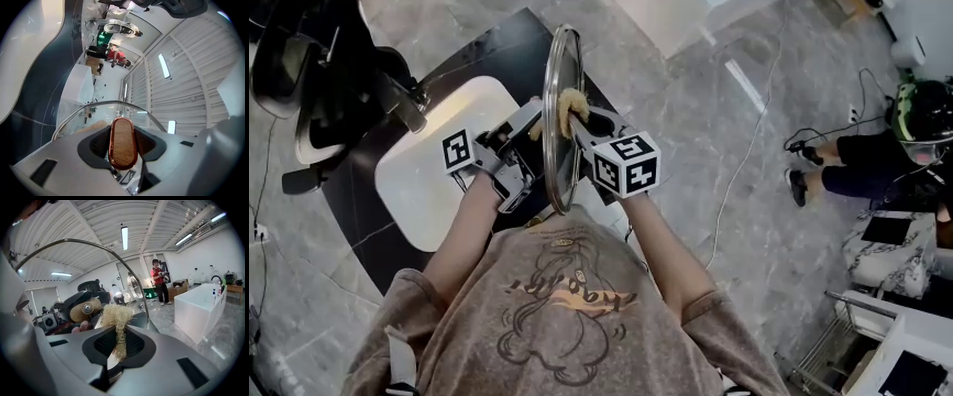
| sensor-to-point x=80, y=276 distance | 3.3 m |
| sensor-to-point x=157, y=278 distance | 1.7 m |
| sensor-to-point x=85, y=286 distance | 0.6 m |
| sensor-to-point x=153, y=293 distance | 2.7 m |
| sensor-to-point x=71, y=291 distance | 3.5 m |
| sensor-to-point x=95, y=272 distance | 3.3 m |
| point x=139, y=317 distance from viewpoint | 0.4 m |
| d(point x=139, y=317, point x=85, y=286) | 0.6 m |
